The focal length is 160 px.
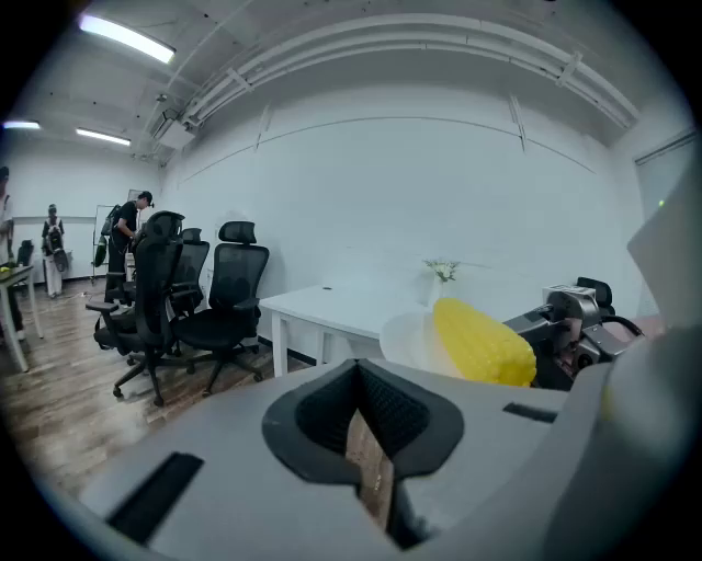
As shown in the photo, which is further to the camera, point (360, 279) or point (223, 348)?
point (360, 279)

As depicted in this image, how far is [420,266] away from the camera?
108.9cm

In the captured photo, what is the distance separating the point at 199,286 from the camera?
1361mm

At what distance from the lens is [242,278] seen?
1.25 m

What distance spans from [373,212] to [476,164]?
857 mm

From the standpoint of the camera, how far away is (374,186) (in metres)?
1.13

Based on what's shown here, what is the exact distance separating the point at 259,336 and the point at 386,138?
2.23 meters

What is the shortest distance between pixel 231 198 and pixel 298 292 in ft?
5.37

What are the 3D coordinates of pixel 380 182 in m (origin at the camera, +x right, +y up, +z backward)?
(0.202, 0.724, -1.113)

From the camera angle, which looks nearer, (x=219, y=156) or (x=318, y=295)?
(x=318, y=295)

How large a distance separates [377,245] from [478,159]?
101.9 cm

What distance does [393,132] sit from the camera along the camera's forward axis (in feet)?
3.40

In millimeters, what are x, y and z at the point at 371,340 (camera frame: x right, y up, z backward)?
(70, -227, -598)

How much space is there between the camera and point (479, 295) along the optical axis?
981 millimetres

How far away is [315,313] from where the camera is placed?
0.68m

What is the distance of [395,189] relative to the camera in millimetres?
1085

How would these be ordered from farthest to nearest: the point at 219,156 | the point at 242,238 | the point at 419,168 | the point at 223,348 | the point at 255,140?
the point at 219,156, the point at 255,140, the point at 242,238, the point at 419,168, the point at 223,348

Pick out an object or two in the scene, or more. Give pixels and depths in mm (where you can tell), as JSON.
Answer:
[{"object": "table", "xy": [329, 307], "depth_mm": 794}, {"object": "plate", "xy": [408, 339]}]
